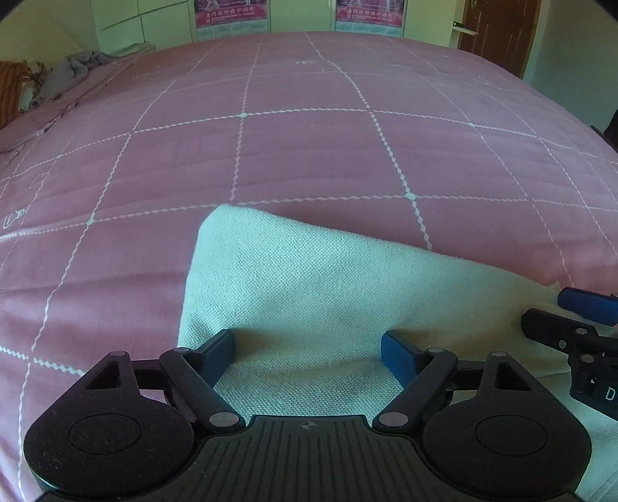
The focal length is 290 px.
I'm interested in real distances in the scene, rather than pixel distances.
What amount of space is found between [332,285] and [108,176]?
277mm

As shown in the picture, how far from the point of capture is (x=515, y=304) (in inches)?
5.73

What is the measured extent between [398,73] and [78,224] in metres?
0.540

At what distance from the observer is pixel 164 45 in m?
1.071

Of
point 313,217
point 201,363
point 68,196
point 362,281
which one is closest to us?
point 201,363

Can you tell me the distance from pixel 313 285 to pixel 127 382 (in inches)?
4.21

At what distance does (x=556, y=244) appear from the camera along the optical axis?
0.679ft

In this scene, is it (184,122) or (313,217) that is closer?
(313,217)

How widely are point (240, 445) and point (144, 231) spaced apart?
0.678ft

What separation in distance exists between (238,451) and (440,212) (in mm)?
230

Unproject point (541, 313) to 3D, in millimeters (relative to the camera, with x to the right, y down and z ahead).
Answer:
(137, 27, 129)

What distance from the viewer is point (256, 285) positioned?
0.158 meters

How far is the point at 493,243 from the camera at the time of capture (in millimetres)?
206

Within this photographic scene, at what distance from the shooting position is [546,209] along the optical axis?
235 mm

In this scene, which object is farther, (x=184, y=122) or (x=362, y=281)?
(x=184, y=122)

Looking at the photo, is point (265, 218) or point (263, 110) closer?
point (265, 218)

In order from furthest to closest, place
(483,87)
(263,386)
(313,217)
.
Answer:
(483,87), (313,217), (263,386)

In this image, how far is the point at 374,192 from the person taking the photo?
0.235 m

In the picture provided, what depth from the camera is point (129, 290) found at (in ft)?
0.570

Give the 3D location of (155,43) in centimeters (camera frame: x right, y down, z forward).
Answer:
(-83.8, -122.2, 104.5)

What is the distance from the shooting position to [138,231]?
20.8 cm

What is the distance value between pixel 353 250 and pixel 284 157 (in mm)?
147

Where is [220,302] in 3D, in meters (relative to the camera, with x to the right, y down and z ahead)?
(-0.050, 0.019, 0.157)
